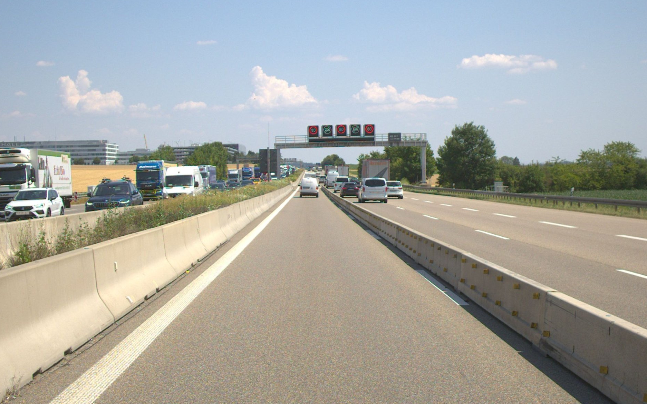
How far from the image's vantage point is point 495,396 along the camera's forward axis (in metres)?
8.48

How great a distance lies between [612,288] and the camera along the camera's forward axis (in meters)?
17.3

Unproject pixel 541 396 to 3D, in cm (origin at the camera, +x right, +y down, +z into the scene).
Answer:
(156, 139, 849)

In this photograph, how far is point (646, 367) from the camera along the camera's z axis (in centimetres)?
765

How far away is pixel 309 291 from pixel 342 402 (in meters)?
8.25

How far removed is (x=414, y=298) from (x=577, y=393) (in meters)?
7.04

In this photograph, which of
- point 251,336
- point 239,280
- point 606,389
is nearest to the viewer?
point 606,389

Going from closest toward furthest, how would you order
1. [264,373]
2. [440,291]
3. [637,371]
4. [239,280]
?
[637,371] → [264,373] → [440,291] → [239,280]

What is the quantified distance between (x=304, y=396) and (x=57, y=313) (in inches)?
111

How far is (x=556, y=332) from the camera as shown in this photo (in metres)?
10.3

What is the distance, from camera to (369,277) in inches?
749

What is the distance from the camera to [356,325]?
41.3ft

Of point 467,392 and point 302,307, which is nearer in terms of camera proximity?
point 467,392

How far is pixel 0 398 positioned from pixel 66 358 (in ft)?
6.41

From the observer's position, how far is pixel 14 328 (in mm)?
8797

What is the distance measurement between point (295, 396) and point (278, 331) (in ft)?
12.2

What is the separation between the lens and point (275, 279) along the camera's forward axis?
18.5 metres

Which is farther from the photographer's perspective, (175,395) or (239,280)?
(239,280)

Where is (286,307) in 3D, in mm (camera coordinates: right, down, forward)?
(-447, 1269, 14241)

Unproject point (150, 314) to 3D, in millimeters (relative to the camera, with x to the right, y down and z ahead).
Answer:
(-1968, 1272, 13462)

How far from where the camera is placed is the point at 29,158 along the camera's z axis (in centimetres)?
6182

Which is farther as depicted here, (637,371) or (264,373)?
(264,373)

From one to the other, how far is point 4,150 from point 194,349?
54.0m
